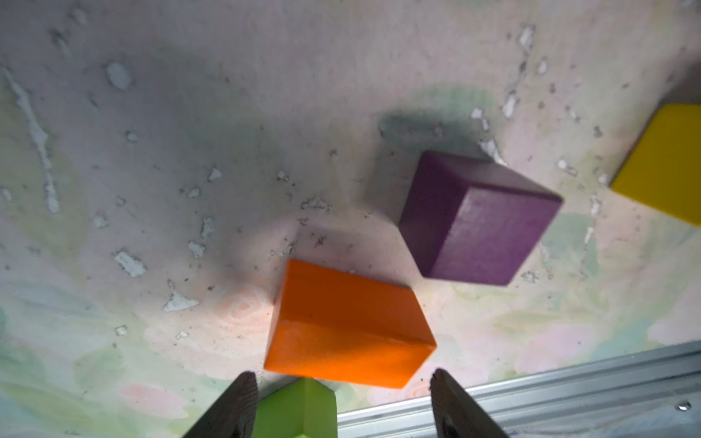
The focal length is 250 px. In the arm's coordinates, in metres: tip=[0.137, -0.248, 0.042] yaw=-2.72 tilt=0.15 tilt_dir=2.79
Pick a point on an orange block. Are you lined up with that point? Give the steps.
Orange block: pixel (349, 326)
Where the gripper would land: (345, 367)
Error right in the picture ≈ 0.001 m
Error up in the picture ≈ 0.022 m
Picture right, in the arm's axes = (cos(yaw), sin(yaw)) = (cos(-2.72), sin(-2.72)) = (-0.912, -0.409)
Picture up, in the arm's axes = (-sin(yaw), cos(yaw)) = (0.409, -0.912)
Move = error right * picture right + error up * picture up = 0.001 * (-0.912, -0.409) + 0.022 * (0.409, -0.912) = (0.008, -0.020) m
Goal = tip + move = (0.137, -0.248) + (0.008, -0.020) = (0.145, -0.268) m
Distance to move = sqrt(0.008^2 + (-0.020)^2) = 0.022 m
Lined up (within 0.02 m)? 0.022 >= 0.02, so no
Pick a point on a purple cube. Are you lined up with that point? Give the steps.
Purple cube: pixel (477, 220)
Where the gripper would land: (345, 367)
Error right in the picture ≈ 0.034 m
Error up in the picture ≈ 0.061 m
Picture right, in the arm's axes = (cos(yaw), sin(yaw)) = (cos(-2.72), sin(-2.72)) = (-0.912, -0.409)
Picture up, in the arm's axes = (-sin(yaw), cos(yaw)) = (0.409, -0.912)
Move = error right * picture right + error up * picture up = 0.034 * (-0.912, -0.409) + 0.061 * (0.409, -0.912) = (-0.006, -0.070) m
Goal = tip + move = (0.137, -0.248) + (-0.006, -0.070) = (0.131, -0.318) m
Distance to move = sqrt((-0.006)^2 + (-0.070)^2) = 0.070 m
Lined up (within 0.02 m)? 0.070 >= 0.02, so no
